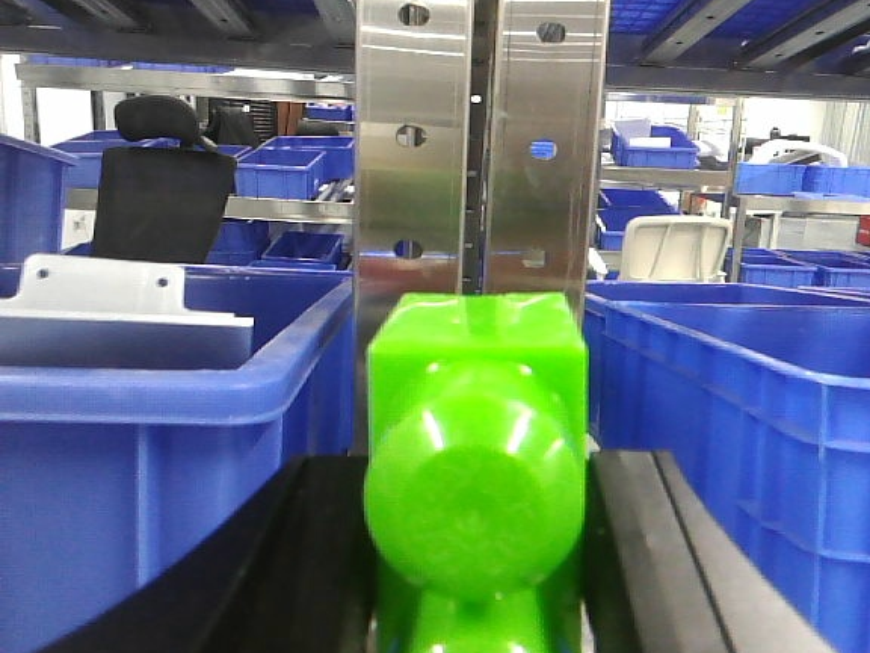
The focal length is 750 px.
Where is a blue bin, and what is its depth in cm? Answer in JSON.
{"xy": [126, 463], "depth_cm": 23.4}
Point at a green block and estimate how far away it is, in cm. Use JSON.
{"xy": [478, 377], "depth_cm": 9.6}
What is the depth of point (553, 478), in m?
0.089
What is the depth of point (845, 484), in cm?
32.6
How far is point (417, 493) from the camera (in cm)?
8.7
